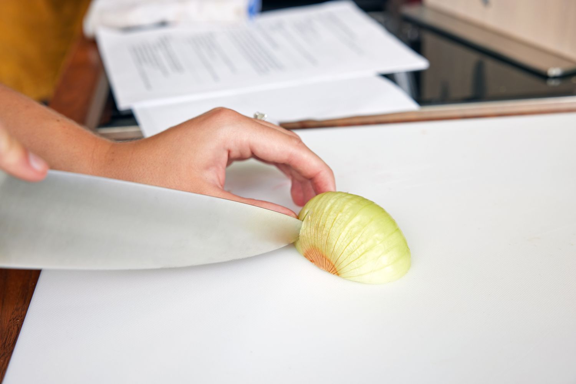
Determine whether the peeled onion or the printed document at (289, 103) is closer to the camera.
The peeled onion.

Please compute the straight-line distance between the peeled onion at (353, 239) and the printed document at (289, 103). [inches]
10.1 inches.

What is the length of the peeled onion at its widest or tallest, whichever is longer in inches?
3.2 inches.

